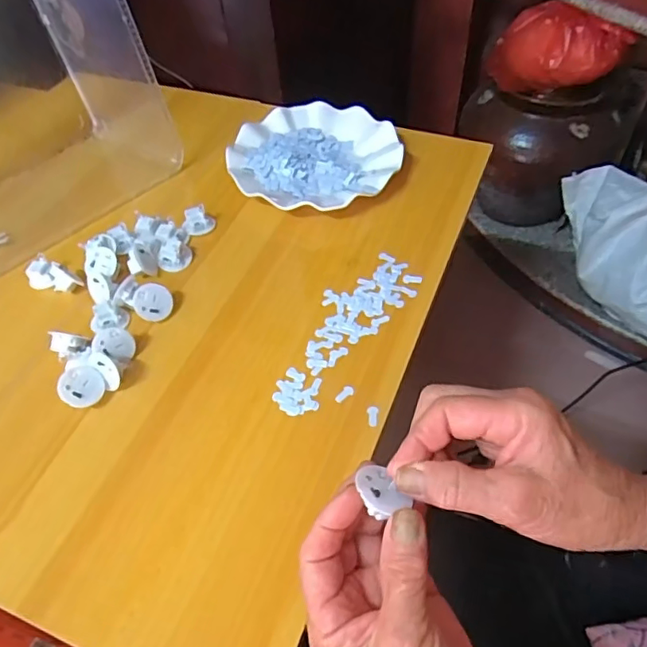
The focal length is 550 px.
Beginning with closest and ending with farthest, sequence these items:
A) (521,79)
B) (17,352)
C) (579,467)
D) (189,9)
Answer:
(579,467)
(17,352)
(189,9)
(521,79)

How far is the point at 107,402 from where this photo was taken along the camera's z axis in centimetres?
42.8

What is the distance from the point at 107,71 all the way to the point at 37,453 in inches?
24.70

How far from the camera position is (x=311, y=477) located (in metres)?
0.387

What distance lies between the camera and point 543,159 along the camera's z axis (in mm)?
1021

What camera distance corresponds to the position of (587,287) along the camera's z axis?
1.010 m

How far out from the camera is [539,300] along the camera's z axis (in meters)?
1.136

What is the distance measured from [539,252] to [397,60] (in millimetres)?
497

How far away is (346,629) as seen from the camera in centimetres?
26.5

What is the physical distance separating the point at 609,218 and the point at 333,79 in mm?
630

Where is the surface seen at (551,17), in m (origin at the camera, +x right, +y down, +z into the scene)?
(0.375, -0.498, 0.928)

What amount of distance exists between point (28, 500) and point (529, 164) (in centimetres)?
97.2

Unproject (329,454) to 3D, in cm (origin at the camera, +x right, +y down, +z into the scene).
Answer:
(0.4, 9.8, 39.6)

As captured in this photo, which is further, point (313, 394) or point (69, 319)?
point (69, 319)

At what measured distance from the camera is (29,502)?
377 millimetres

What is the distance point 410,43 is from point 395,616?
1.132m

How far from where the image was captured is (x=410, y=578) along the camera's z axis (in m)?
0.258

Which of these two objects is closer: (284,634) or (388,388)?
(284,634)

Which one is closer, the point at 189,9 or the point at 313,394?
the point at 313,394

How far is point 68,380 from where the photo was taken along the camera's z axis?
0.421 metres

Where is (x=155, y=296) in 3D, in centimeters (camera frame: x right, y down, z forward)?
(-14.7, -2.1, 48.1)

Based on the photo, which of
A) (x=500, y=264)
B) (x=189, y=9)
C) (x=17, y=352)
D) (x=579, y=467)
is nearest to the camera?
(x=579, y=467)

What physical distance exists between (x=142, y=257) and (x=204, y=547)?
276mm
